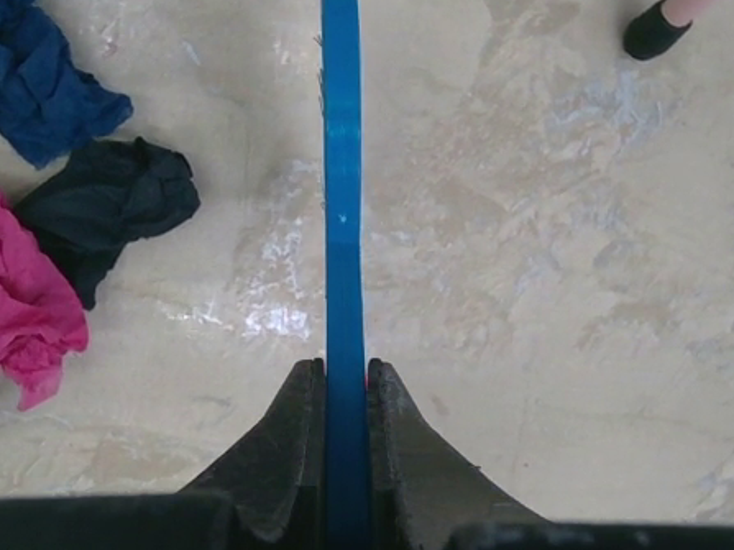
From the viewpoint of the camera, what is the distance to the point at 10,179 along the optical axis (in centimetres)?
23.6

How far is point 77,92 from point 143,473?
153 mm

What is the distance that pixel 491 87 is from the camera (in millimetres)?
303

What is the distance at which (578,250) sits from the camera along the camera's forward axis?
0.350m

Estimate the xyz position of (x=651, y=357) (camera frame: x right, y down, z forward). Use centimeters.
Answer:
(15.6, 4.5, 39.4)

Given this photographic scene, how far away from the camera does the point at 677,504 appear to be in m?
0.447

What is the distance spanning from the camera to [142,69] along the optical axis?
0.243 m

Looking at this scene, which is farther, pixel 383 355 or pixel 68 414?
pixel 383 355

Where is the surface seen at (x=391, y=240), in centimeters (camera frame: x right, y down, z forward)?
(1.0, -1.4, 30.4)

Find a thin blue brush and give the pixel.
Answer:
[344, 183]

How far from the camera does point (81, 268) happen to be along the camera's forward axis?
0.240m

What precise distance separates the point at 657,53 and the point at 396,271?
0.492 feet

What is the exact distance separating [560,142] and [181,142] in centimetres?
17.0

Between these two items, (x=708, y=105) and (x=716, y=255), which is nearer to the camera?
(x=708, y=105)

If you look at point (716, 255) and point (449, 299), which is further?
point (716, 255)

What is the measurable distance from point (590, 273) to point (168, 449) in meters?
0.217

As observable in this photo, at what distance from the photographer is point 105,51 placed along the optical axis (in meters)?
0.237

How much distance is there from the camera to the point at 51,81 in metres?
0.218
